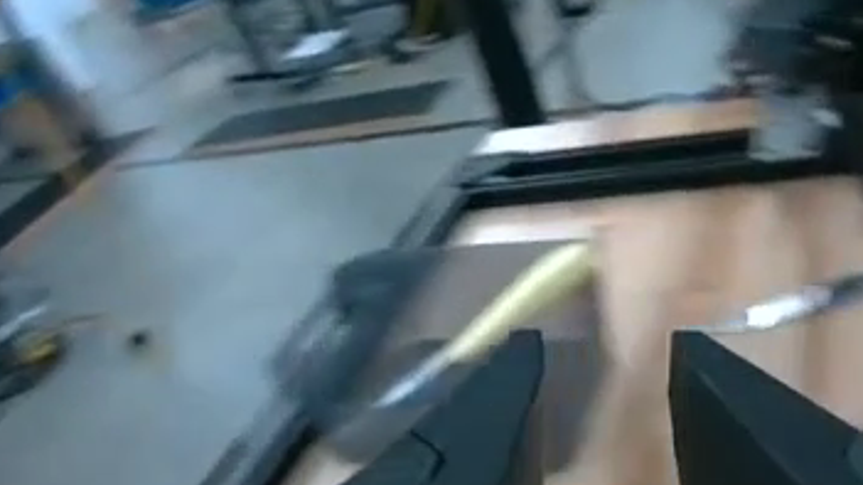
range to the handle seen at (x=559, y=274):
0.491 m.
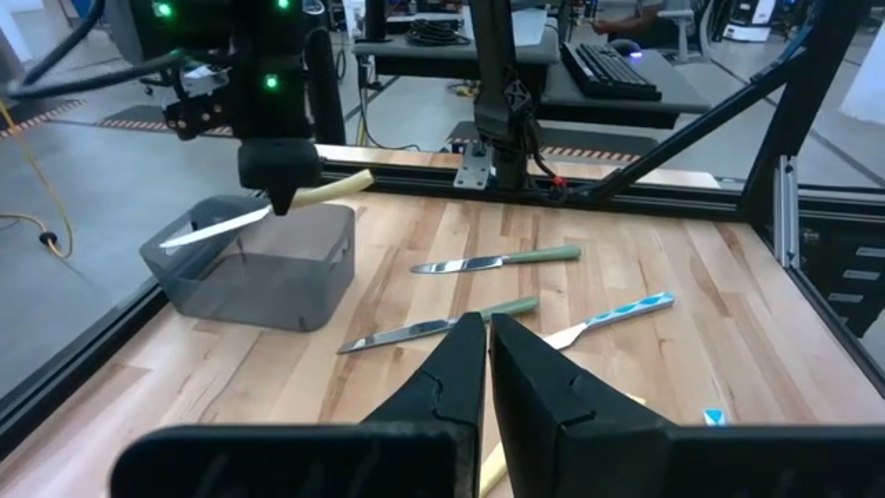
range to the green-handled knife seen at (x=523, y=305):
0.490 m.
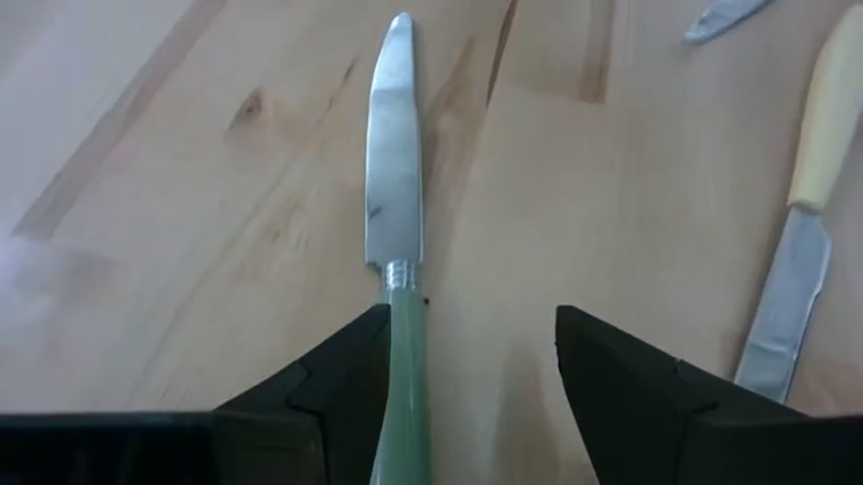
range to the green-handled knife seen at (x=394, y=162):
0.150 m.
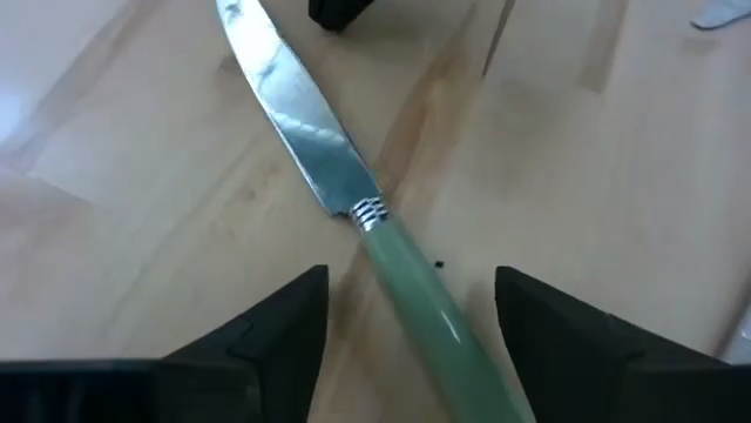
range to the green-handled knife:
0.103 m.
